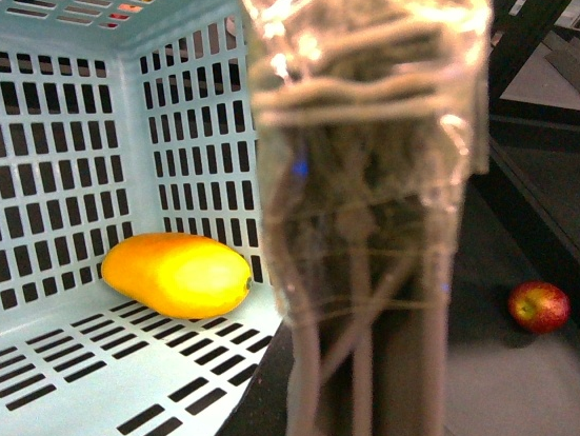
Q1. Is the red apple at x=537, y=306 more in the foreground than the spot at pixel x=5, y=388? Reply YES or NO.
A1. NO

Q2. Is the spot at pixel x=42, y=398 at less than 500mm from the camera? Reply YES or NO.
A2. YES

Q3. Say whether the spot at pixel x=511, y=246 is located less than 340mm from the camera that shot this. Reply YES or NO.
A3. NO

